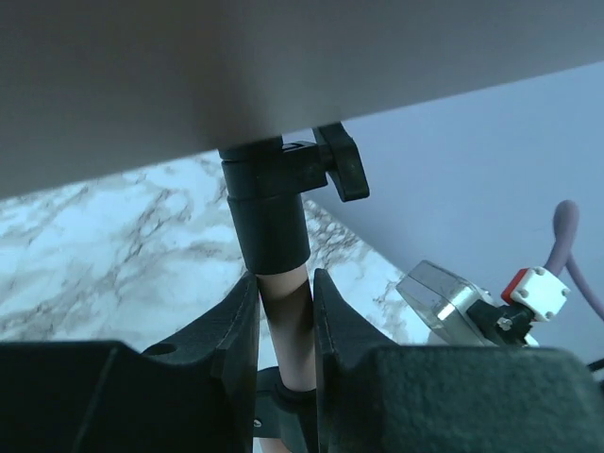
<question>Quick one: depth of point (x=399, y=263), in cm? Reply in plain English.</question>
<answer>Relative to the camera, point (x=399, y=263) sits at a depth of 63 cm.</answer>
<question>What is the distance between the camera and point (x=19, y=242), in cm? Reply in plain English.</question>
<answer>The range from the camera to point (x=19, y=242) is 38 cm.</answer>
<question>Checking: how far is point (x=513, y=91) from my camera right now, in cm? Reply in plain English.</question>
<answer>Measured from the camera, point (x=513, y=91) is 43 cm away.</answer>
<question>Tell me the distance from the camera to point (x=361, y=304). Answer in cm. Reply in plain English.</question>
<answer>Point (x=361, y=304) lies at roughly 53 cm from the camera.</answer>
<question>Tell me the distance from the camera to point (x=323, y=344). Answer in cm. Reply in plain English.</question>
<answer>As far as I can tell, point (x=323, y=344) is 8 cm from the camera.</answer>
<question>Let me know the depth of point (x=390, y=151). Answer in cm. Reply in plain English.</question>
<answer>In this image, the depth of point (x=390, y=151) is roughly 54 cm.</answer>
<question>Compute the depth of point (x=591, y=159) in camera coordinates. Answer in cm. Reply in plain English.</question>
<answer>Point (x=591, y=159) is at a depth of 43 cm.</answer>
